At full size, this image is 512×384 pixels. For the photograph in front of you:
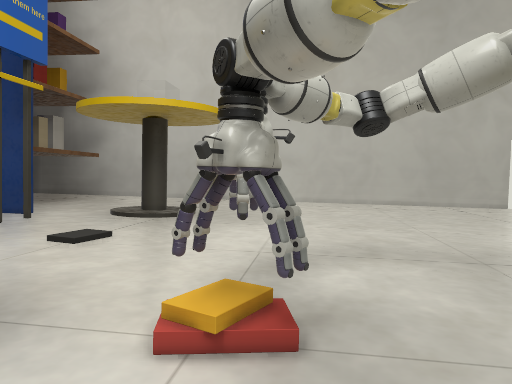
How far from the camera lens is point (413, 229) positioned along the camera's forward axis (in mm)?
2232

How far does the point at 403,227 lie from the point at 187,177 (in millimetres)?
2854

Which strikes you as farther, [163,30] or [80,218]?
[163,30]

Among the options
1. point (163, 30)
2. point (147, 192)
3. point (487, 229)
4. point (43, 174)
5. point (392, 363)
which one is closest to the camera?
point (392, 363)

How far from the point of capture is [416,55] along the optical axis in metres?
4.127

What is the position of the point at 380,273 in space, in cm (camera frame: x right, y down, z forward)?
(38.6, 25.3, 118.2)

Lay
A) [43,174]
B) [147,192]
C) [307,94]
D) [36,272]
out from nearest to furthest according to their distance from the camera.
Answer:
[307,94] → [36,272] → [147,192] → [43,174]

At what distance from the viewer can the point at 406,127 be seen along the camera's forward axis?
4.172 meters

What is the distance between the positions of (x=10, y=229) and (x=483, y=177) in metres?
4.266

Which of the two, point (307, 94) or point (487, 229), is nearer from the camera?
point (307, 94)

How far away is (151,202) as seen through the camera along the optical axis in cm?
270.0

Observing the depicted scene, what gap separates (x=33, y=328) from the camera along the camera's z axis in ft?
2.328

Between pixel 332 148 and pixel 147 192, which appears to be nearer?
pixel 147 192

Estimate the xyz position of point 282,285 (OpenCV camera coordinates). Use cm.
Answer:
(7.1, 25.2, 102.7)

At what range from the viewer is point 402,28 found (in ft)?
13.574

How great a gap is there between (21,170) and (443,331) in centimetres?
265.4

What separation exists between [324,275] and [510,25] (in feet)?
13.920

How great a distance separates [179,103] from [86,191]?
3.000 m

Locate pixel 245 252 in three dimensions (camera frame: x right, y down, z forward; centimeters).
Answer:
(-4.0, 23.0, 145.3)

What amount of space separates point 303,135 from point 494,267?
10.434ft

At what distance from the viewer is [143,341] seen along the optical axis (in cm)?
66.6

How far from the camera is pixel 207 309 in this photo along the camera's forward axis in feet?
2.080

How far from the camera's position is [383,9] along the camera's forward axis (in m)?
0.422
